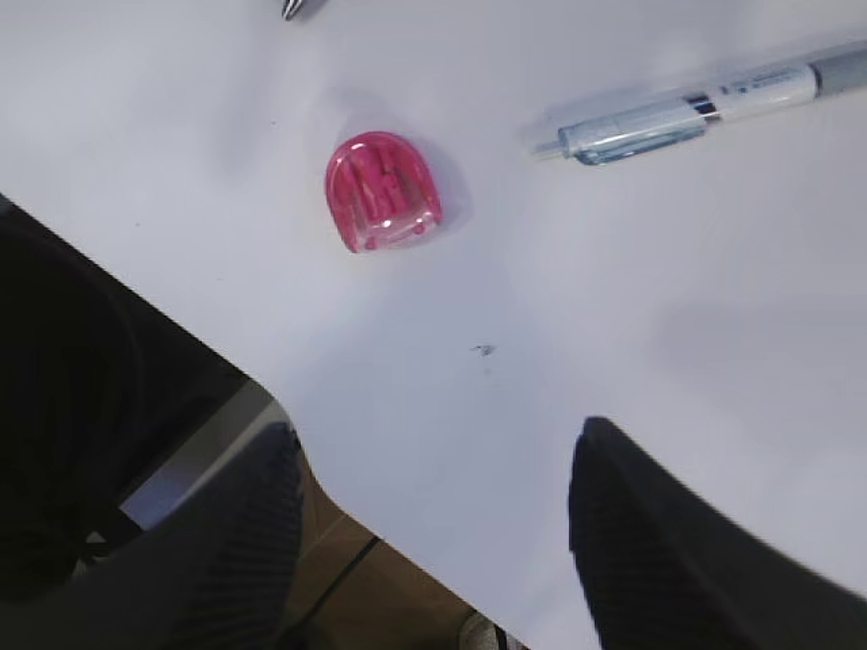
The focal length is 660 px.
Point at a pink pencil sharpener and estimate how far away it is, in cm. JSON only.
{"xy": [384, 202], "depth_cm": 22.9}
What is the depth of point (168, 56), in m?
0.234
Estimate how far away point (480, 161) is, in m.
0.240
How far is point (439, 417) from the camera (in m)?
0.273
